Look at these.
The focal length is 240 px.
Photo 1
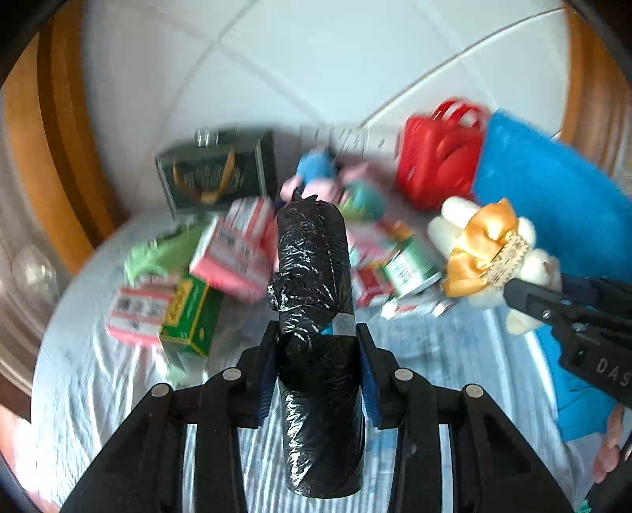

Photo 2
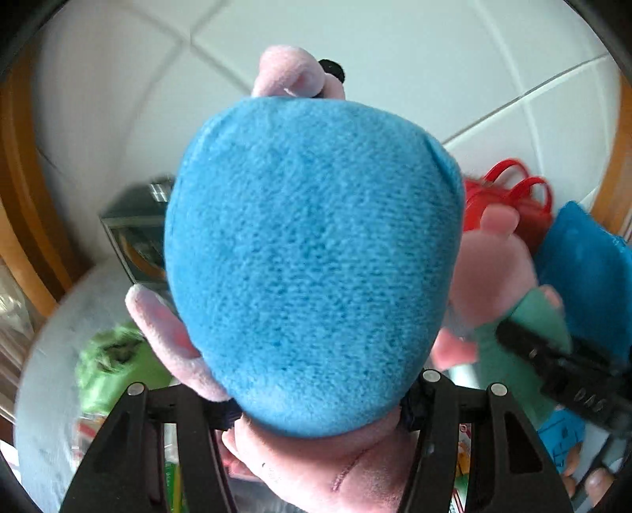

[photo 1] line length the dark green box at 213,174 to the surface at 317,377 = 47.8 cm
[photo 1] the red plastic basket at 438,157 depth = 44.6 cm
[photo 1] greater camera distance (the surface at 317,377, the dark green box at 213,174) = The dark green box at 213,174
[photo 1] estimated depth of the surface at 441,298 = 33.7 cm
